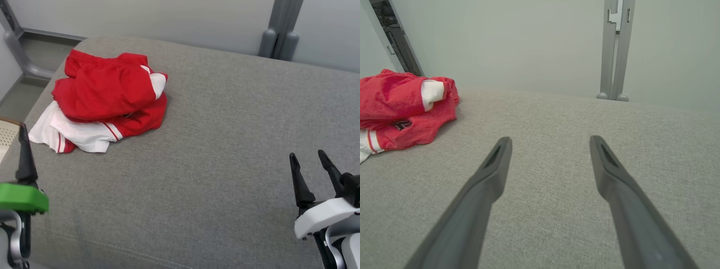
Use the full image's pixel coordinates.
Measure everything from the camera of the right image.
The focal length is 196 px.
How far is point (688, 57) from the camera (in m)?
0.529
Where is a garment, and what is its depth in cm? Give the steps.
Position in the image: (389, 111)
Opposite edges: (373, 75), (396, 150)
Apparent size = √((396 − 373)² + (150 − 75)²) = 78 px
Physical size ≈ 13.3 cm
Depth = focal length × physical size ÷ apparent size = 196 × 13.3 ÷ 78 = 33.4 cm
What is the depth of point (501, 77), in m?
0.847
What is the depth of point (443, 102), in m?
0.367
